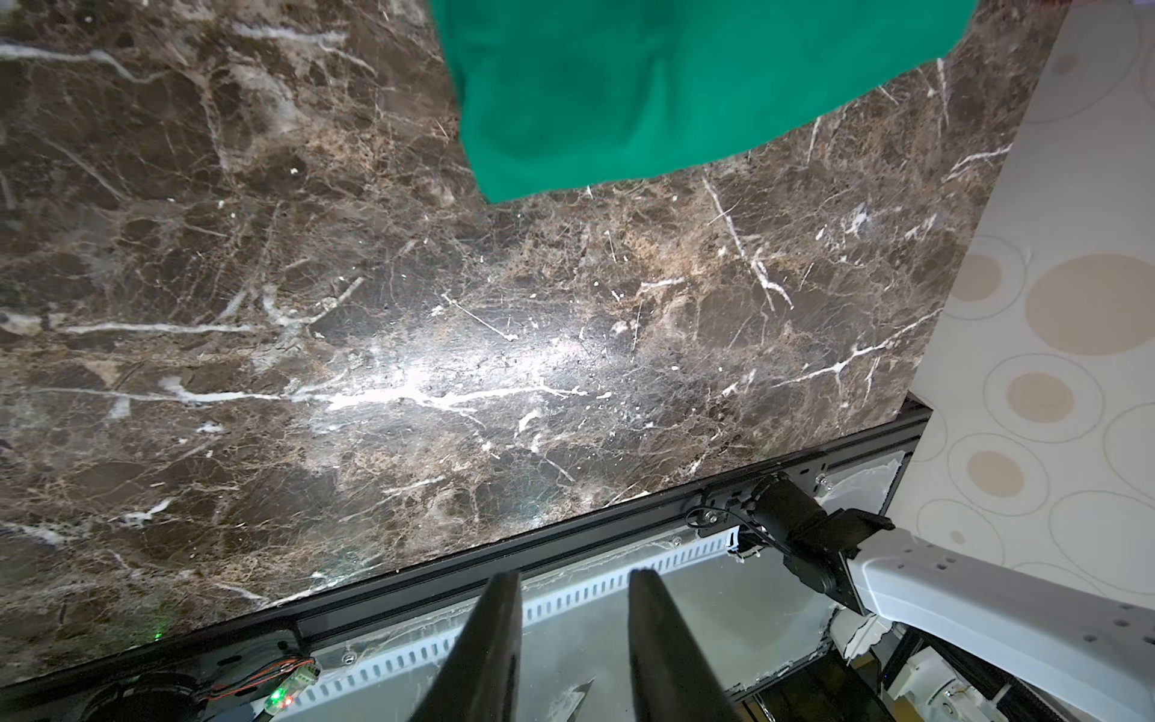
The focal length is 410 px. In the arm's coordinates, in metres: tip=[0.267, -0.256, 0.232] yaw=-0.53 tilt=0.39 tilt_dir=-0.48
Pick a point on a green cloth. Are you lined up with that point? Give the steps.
Green cloth: at (615, 126)
Spot straight below the gripper: (450, 303)
Offset right in the picture ~ 0.114 m
Offset up in the picture ~ 0.102 m
Picture right, in the arm's axes = (cos(yaw), sin(yaw)) = (cos(-0.53), sin(-0.53)) = (0.863, -0.506)
Picture up, in the arm's axes = (-sin(yaw), cos(yaw)) = (0.506, 0.863)
Move = offset right * picture right + offset up * picture up = 0.114 * (0.863, -0.506) + 0.102 * (0.506, 0.863) = (0.150, 0.030) m
New position = tip + move = (0.267, -0.256) + (0.150, 0.030) = (0.417, -0.226) m
Length of the move = sqrt(0.150**2 + 0.030**2) = 0.153 m
Lined up (within 0.02 m)? 0.153 >= 0.02, so no
